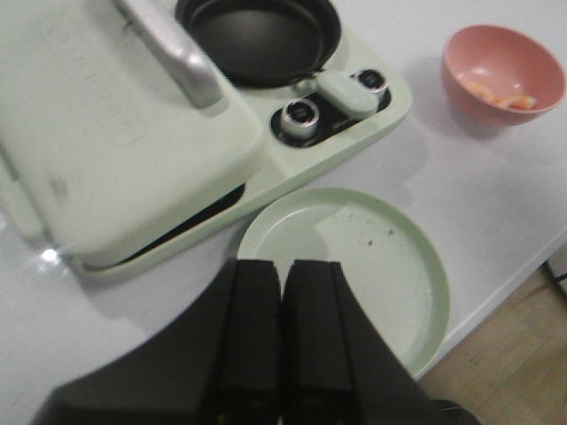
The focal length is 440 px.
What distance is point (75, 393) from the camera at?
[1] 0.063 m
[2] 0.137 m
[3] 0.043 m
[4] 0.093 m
1
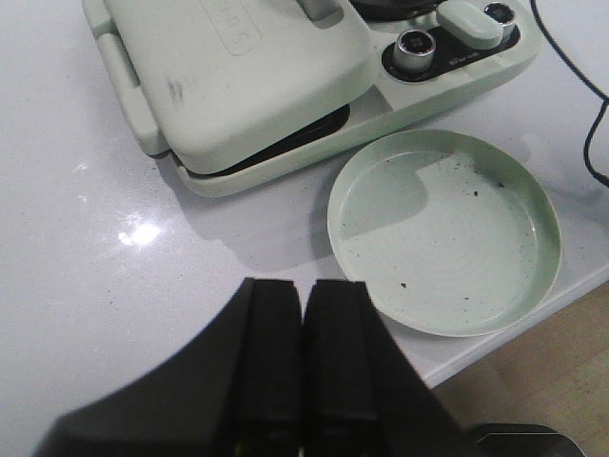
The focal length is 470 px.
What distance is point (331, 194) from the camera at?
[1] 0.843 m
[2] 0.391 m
2
